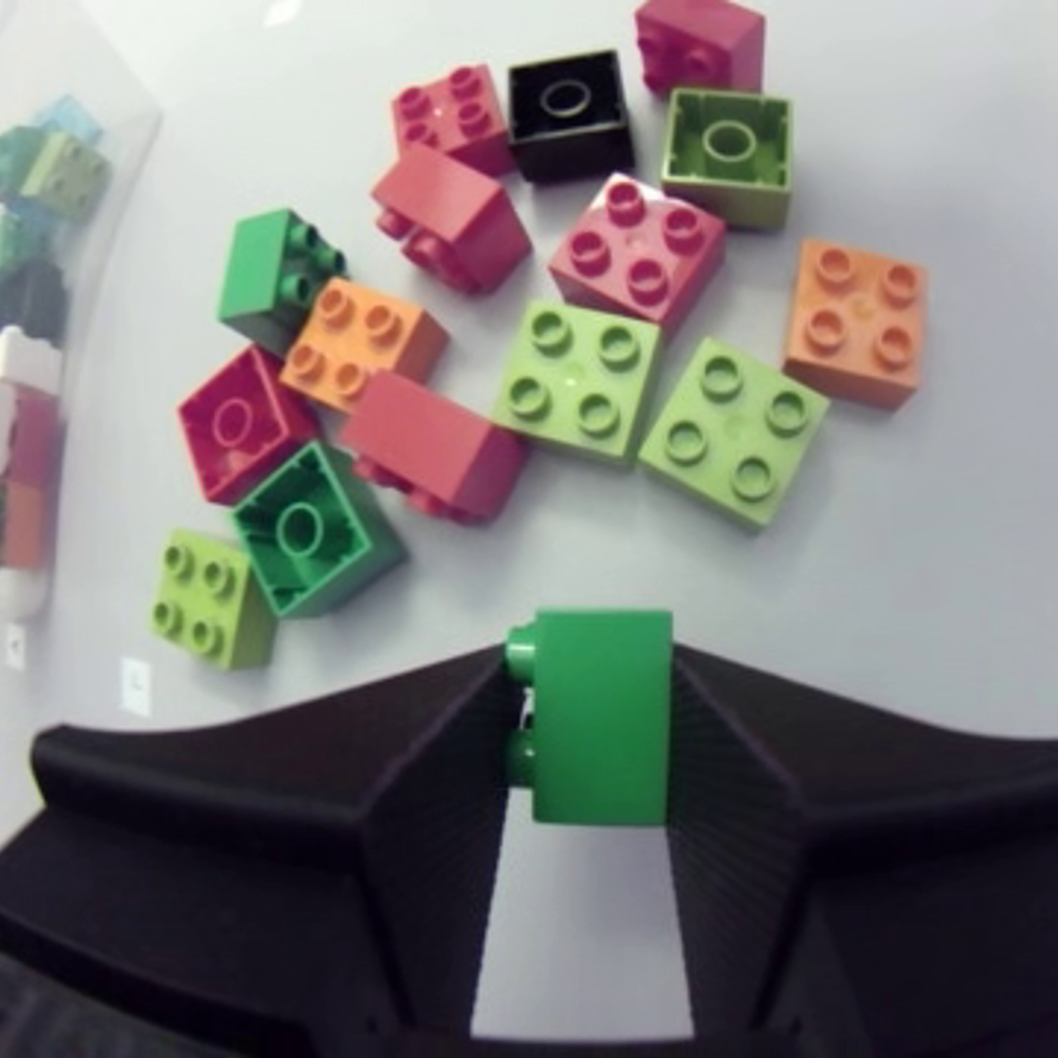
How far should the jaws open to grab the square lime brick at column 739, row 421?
3.1 centimetres
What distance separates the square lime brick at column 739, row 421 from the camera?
13.9 centimetres
